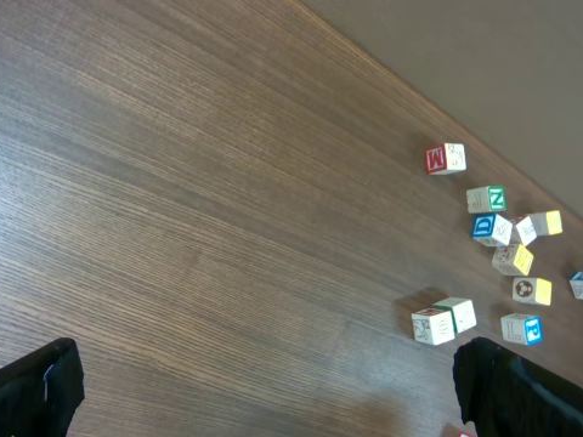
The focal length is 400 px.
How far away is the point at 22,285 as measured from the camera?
0.277 meters

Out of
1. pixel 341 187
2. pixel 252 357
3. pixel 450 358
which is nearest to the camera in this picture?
pixel 252 357

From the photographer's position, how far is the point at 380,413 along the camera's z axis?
40.6cm

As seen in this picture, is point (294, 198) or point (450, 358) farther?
point (450, 358)

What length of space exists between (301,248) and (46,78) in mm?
259

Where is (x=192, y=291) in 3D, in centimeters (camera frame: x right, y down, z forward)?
(-8.4, 6.2, 33.2)

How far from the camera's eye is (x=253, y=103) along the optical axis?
37.8 cm

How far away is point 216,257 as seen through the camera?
345mm

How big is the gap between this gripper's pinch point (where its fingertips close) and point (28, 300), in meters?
0.262

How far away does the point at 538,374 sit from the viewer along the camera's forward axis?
0.244 feet

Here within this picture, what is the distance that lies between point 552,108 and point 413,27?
0.180 metres

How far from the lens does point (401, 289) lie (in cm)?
43.5

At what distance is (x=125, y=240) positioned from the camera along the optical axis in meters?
0.312

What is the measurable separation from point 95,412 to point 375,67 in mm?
435

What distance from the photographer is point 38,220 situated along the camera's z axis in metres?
0.285

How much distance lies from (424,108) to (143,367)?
41.3cm

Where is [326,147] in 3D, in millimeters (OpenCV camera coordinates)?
(35, -74, 411)

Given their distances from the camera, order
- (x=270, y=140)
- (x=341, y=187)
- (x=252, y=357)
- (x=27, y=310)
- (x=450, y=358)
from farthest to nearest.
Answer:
(x=450, y=358)
(x=341, y=187)
(x=270, y=140)
(x=252, y=357)
(x=27, y=310)

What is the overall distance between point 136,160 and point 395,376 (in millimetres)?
335

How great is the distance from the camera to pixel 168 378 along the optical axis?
316 mm

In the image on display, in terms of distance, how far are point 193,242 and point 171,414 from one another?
14.1 centimetres

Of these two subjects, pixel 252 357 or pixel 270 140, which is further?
pixel 270 140

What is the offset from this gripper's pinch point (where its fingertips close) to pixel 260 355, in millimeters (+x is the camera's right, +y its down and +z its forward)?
(-23, 89, 259)

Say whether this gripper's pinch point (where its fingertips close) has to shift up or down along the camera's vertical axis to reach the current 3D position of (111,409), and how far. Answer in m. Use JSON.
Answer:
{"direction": "down", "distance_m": 0.113}

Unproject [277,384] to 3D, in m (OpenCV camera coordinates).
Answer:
(-0.013, 0.151, 0.358)

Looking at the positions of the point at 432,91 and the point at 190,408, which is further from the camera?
the point at 432,91

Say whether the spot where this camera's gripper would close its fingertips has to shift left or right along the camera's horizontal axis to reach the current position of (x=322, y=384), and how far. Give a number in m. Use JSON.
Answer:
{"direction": "right", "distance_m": 0.034}
